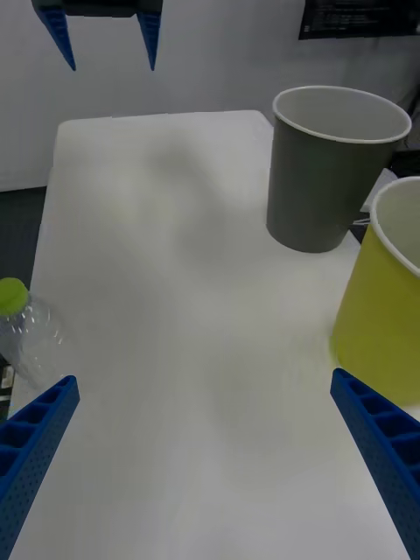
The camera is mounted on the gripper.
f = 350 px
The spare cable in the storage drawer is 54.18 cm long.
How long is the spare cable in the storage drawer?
54.18 cm
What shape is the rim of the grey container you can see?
Round
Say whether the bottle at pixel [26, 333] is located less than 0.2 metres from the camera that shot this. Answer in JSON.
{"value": false}
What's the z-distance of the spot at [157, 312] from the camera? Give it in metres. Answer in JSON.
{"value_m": 0.538}
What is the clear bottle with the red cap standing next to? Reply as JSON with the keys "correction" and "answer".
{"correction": "The clear bottle's cap is green, not red.", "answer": "It is at the left edge of the white table."}
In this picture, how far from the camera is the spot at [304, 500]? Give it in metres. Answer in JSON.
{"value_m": 0.378}
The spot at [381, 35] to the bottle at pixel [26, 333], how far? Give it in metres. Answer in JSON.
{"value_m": 1.885}
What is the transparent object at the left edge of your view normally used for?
Holding drinks
